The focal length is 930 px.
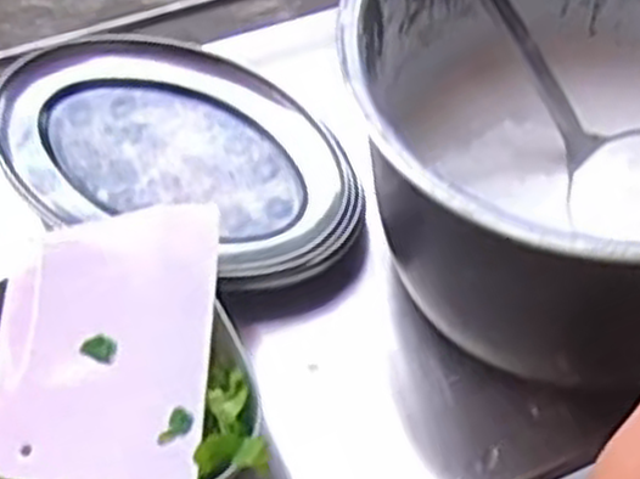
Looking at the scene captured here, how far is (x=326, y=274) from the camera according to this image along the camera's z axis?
491 millimetres

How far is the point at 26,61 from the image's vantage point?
55.8 centimetres

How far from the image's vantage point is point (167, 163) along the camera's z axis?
0.534m

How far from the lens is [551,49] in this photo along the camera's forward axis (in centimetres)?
53.7

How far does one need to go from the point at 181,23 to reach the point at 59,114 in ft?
0.311

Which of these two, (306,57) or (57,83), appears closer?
(57,83)

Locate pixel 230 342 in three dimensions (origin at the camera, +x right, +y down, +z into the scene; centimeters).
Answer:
(-3.9, 4.6, 43.8)

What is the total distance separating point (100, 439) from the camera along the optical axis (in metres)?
0.421

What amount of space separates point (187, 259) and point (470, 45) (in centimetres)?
19.4

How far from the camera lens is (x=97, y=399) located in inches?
16.94

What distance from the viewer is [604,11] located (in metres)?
0.511

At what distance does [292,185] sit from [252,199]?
0.023 metres

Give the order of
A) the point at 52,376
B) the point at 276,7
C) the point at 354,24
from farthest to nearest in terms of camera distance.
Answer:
the point at 276,7 → the point at 52,376 → the point at 354,24

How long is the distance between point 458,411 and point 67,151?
0.840 ft

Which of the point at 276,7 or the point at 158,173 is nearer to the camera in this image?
the point at 158,173

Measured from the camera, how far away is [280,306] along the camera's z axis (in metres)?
0.491

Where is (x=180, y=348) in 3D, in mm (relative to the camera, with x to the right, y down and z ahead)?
(-60, 48, 434)

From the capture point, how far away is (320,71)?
66.2 centimetres

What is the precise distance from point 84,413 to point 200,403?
4.9cm

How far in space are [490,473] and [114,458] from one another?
0.167 m

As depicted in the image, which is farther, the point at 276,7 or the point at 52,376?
the point at 276,7

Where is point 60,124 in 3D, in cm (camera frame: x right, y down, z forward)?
(-14.2, -6.5, 54.6)

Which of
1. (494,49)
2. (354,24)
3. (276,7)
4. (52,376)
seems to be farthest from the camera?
(276,7)
